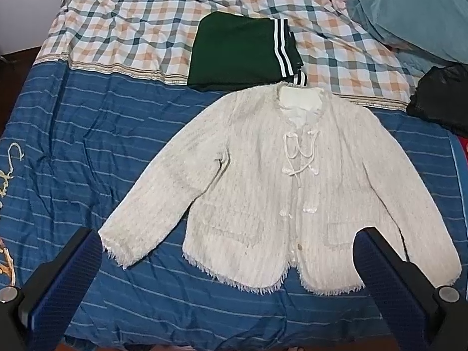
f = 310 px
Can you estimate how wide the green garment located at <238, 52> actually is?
35.1 cm
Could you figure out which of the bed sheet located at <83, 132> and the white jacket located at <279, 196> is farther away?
the bed sheet
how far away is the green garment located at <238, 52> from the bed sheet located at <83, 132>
56.7 cm
